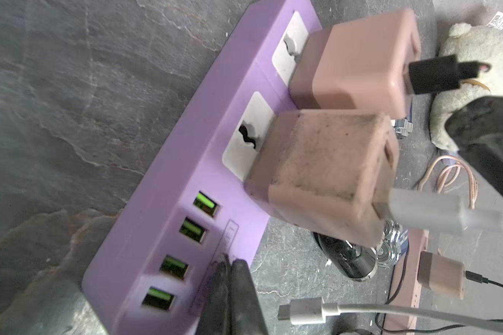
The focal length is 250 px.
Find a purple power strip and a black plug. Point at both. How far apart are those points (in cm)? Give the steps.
Purple power strip: at (183, 170), depth ≈ 9.2 cm
Black plug: at (434, 76), depth ≈ 9.0 cm
Offset across the image ≈ 9.5 cm
Depth offset = 9.2 - 9.0 = 0.2 cm
Distance = √(offset across the image² + depth offset²) = √(9.5² + 0.2²) = 9.5 cm
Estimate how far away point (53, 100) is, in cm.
8.4
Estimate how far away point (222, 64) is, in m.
0.121
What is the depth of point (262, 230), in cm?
11.0
